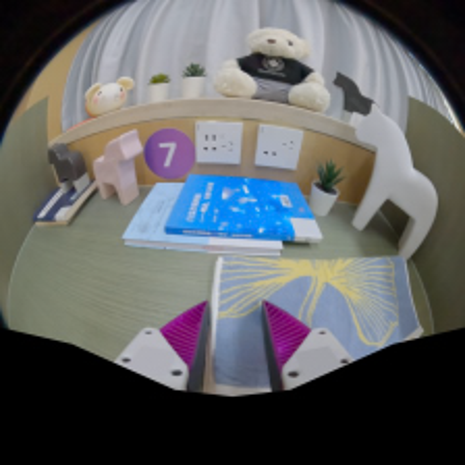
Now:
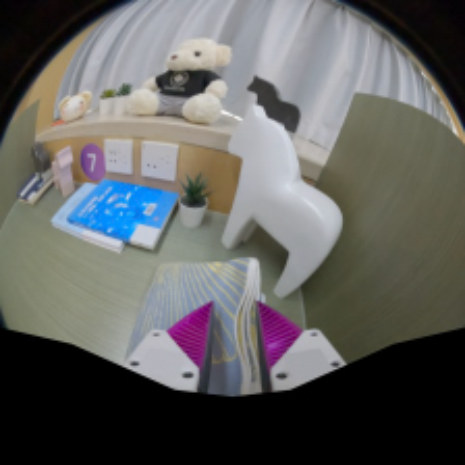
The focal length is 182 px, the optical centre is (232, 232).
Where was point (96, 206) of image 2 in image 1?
[210, 205]
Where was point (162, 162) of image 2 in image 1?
[285, 149]
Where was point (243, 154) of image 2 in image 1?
[377, 143]
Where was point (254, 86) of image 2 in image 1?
[338, 81]
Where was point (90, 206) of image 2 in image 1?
[199, 206]
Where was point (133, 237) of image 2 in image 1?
[298, 233]
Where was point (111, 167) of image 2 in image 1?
[205, 156]
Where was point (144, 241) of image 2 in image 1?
[312, 235]
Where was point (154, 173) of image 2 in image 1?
[273, 161]
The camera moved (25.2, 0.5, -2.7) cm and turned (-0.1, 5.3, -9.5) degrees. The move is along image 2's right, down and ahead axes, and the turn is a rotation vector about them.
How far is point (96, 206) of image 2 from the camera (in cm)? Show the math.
In image 1: (210, 205)
Lens distortion: too large to triangulate
Estimated depth: about 32.1 cm
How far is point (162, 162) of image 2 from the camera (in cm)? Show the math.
In image 1: (285, 149)
Lens distortion: too large to triangulate
Estimated depth: about 35.9 cm
